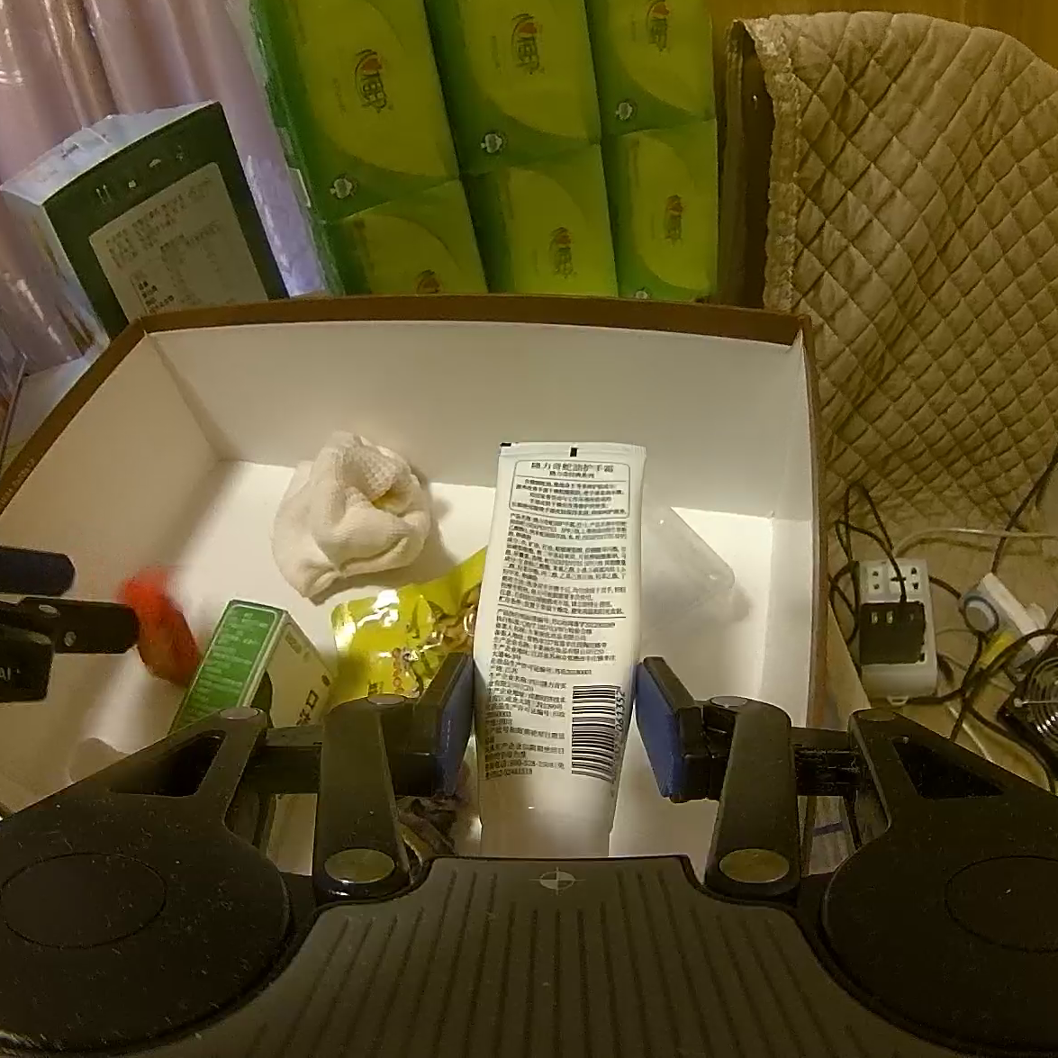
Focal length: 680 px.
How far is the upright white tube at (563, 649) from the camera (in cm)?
12.9
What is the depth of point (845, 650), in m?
0.281
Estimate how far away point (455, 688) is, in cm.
11.2
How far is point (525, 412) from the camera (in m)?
0.308
